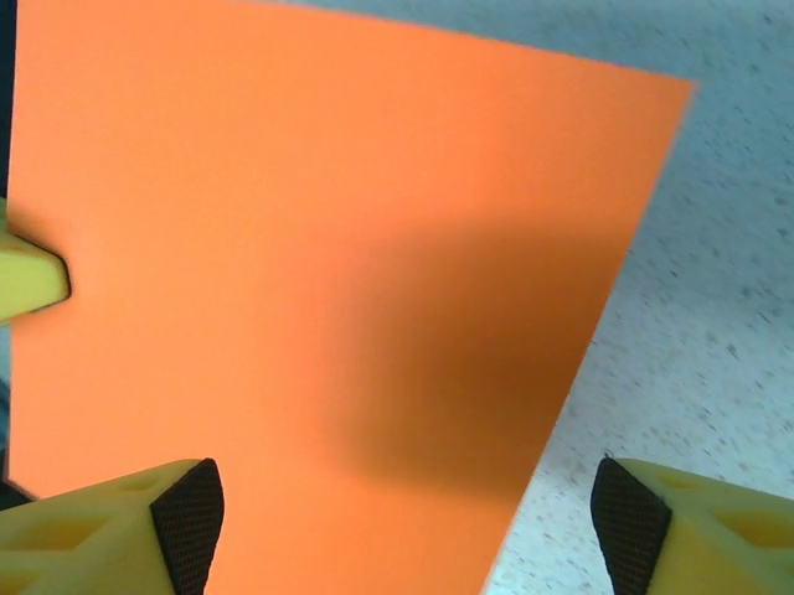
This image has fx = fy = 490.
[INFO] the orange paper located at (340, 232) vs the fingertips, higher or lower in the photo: Higher
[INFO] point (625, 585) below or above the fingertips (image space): Below
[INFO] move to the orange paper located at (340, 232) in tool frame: Left by 2 centimetres, then up by 3 centimetres, then forward by 6 centimetres
